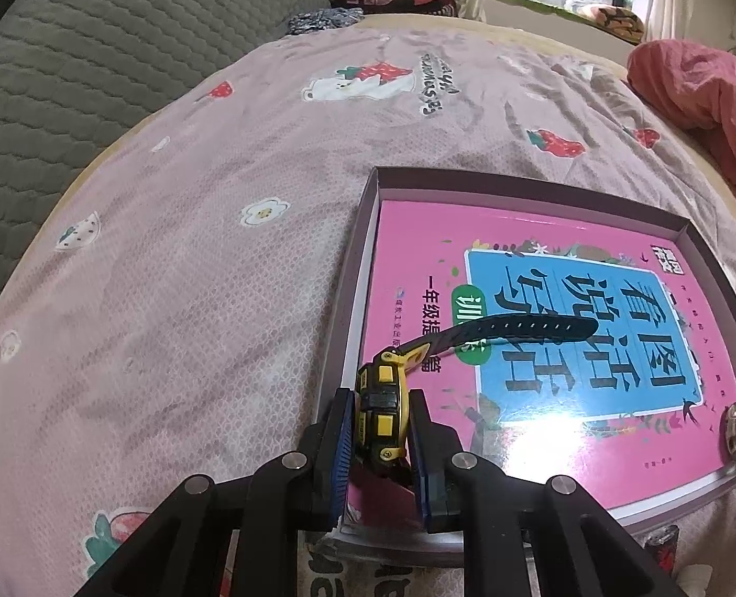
Prompt: Compare the depth of the spot at pixel 187,460 and the spot at pixel 600,151. Which is farther? Answer in a sentence.
Response: Comparing how far the spot at pixel 187,460 and the spot at pixel 600,151 are from the camera, the farther is the spot at pixel 600,151.

Prompt: Find the difference in distance from the camera, the spot at pixel 549,437 versus the spot at pixel 491,475. Answer in a sentence.
Response: Along the optical axis, the spot at pixel 549,437 is offset behind the spot at pixel 491,475 by 5.9 centimetres.

Prompt: Tell me how far into the scene the spot at pixel 341,288 sits, measured from the camera. Answer in a sentence.
Response: Looking through the camera, the spot at pixel 341,288 is about 15.3 centimetres away.

Prompt: How far off is the spot at pixel 286,61 from whoever took this picture? Answer in a sentence.
Response: The camera is separated from the spot at pixel 286,61 by 44.9 centimetres.

Prompt: How far is it from the spot at pixel 549,437 over to the spot at pixel 509,91? Answer in a sentence.
Response: The spot at pixel 549,437 and the spot at pixel 509,91 sit about 44.3 centimetres from each other.

